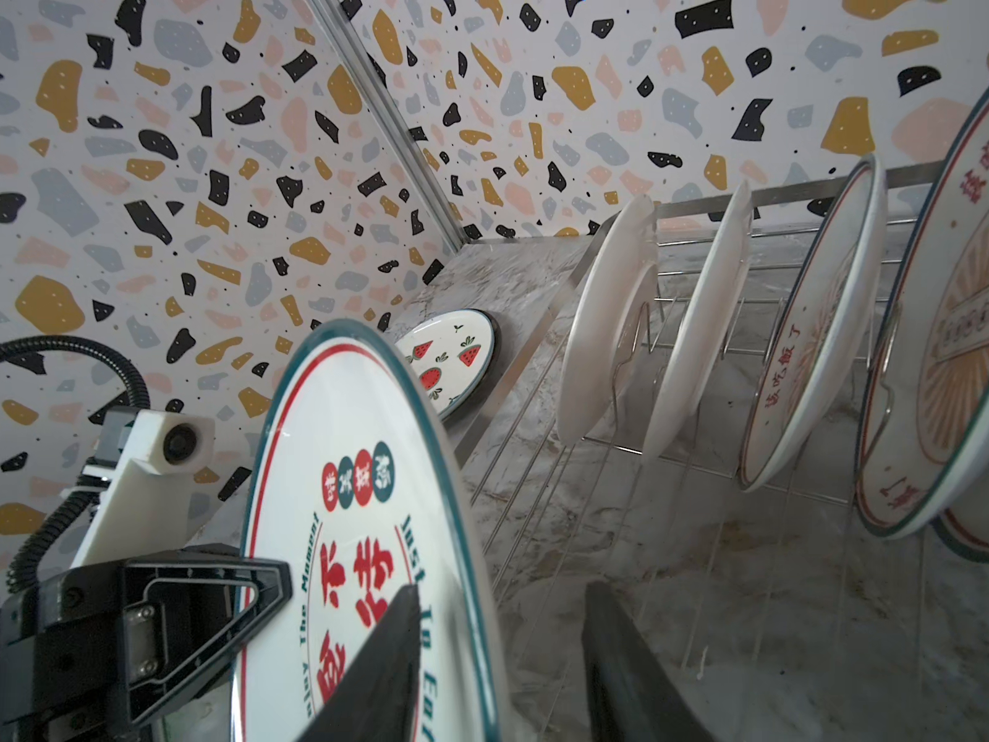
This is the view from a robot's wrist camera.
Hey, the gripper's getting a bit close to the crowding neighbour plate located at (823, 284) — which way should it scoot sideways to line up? right
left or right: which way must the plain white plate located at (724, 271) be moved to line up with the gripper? left
